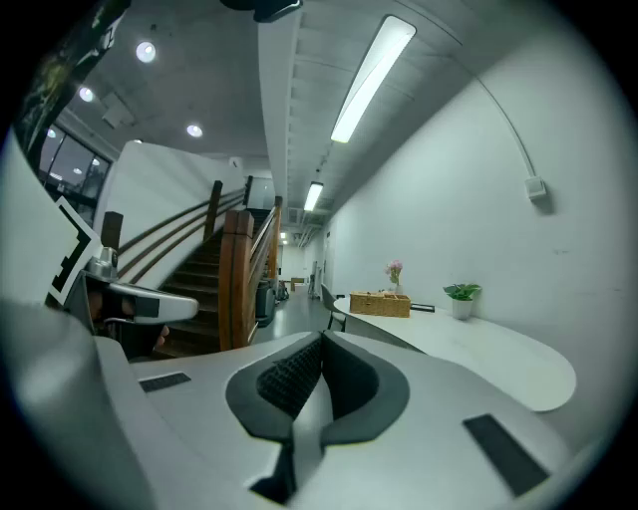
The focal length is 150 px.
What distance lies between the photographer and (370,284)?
1.73 metres

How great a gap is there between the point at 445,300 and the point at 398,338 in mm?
588

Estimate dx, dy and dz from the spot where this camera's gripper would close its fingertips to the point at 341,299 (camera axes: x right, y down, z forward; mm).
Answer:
(134, 247, 958)

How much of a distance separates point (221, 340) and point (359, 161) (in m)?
2.79

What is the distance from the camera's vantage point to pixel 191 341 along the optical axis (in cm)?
124.9

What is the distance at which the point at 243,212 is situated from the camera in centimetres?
89.2

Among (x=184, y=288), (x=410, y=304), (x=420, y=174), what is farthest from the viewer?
(x=184, y=288)

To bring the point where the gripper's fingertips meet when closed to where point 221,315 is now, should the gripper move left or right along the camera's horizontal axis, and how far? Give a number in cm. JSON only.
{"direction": "left", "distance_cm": 64.8}

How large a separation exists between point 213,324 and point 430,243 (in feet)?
7.67

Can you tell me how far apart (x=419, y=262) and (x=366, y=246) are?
35.43 inches

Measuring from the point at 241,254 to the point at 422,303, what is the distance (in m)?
1.29

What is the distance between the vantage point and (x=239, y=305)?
0.86m

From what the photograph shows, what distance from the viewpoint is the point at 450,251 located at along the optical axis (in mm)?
789

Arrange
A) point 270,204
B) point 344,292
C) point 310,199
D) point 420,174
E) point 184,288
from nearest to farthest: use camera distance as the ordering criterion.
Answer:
point 420,174 → point 184,288 → point 344,292 → point 310,199 → point 270,204

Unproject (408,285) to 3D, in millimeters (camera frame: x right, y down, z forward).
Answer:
(691, 226, 1139)

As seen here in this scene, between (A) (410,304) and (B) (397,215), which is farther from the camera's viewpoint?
(B) (397,215)

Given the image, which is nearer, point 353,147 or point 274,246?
point 353,147

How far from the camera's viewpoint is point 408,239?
1186 mm

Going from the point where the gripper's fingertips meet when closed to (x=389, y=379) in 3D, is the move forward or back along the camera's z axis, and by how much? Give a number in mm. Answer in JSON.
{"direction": "back", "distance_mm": 55}

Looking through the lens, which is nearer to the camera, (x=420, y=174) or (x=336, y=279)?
(x=420, y=174)

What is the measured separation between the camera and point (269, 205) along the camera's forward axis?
526.3 cm

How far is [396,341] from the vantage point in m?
0.49

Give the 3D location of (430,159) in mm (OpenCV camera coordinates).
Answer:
(827, -763, 914)

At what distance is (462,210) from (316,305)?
357.0cm

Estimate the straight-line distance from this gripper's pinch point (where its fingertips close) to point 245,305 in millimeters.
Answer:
1004

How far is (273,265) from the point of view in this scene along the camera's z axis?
9.617 feet

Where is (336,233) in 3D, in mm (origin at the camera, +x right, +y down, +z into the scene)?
(276, -526, 3250)
